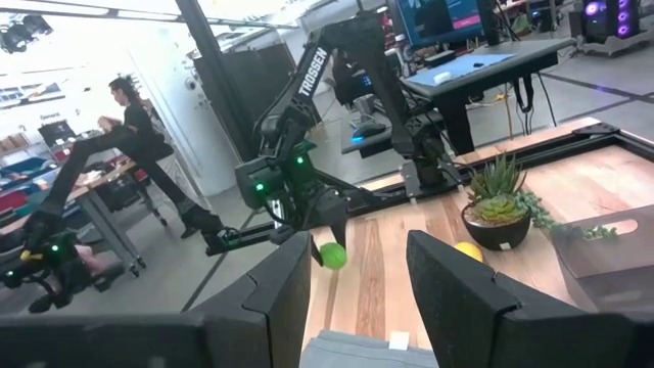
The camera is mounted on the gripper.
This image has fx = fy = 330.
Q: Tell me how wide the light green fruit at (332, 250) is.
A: 46 mm
